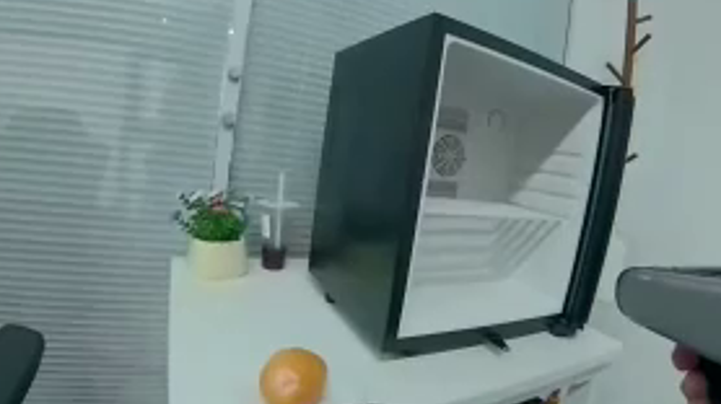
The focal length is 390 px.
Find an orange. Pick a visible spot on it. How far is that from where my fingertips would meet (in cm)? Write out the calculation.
Where the fingertips would meet: pixel (402, 388), depth ≈ 11.0 cm
Orange: pixel (294, 379), depth ≈ 38.5 cm
Ahead = object depth - fingertip depth = 38.5 - 11.0 = 27.5 cm
Right of the fingertips ≈ -9.3 cm
Down from the fingertips ≈ 12.5 cm
Distance = √(ahead² + right² + down²) = √(27.5² + (-9.3)² + 12.5²) = 31.6 cm
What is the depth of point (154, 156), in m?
0.797
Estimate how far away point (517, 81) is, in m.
0.630
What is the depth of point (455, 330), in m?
0.585
